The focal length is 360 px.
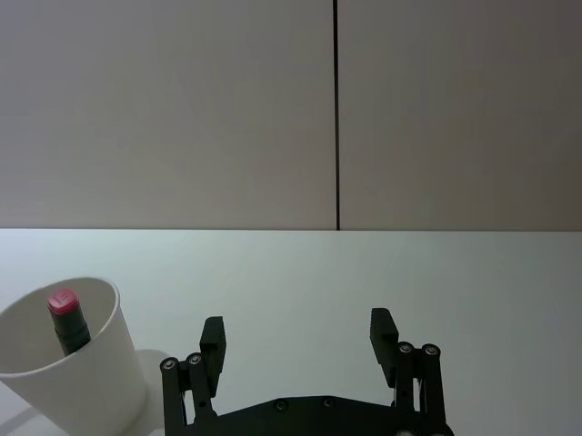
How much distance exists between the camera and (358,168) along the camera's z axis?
1.488 feet

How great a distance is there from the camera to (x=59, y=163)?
508mm

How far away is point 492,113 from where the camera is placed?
39.3 cm

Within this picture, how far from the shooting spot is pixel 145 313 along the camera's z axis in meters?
0.409

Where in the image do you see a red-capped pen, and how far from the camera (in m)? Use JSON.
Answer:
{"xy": [66, 316], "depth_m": 0.219}

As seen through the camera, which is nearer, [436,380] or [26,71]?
[436,380]

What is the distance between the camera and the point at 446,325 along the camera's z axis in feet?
1.190

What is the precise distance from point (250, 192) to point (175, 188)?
11.0 centimetres

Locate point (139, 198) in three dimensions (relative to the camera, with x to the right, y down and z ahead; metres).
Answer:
(-0.221, -0.029, 0.528)

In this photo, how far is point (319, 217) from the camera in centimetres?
50.6

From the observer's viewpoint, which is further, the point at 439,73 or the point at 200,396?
the point at 439,73

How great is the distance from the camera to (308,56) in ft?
1.259

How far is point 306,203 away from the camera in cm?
49.6

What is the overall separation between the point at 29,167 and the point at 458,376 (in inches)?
24.01

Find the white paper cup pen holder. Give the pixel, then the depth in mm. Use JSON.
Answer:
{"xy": [66, 364], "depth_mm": 233}

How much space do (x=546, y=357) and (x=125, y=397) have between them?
0.375m

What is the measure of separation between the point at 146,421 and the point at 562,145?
20.34 inches

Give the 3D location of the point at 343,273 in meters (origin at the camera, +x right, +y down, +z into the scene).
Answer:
(0.065, 0.067, 0.430)

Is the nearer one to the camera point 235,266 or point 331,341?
point 331,341
